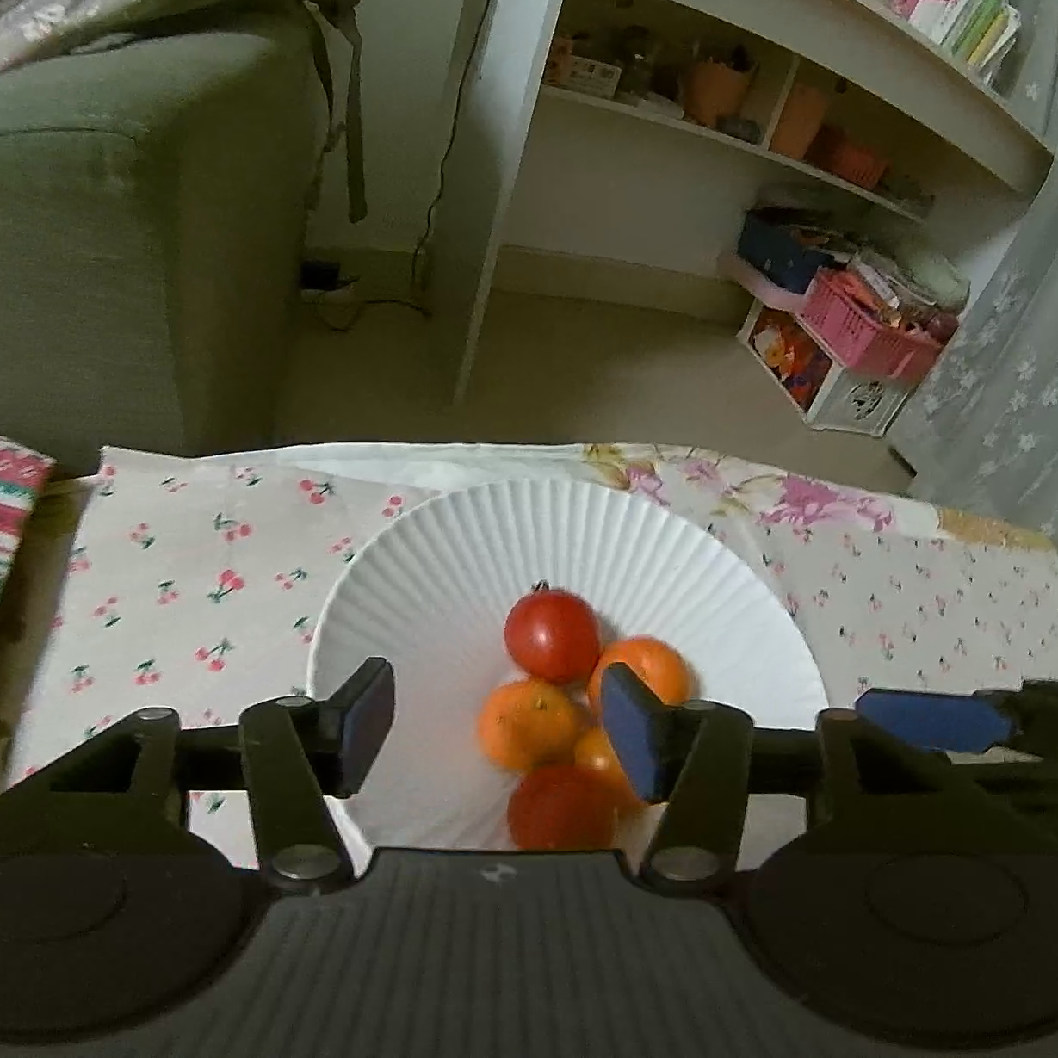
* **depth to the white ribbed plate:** 258 mm.
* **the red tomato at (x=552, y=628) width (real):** 39 mm.
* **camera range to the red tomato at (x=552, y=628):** 245 mm.
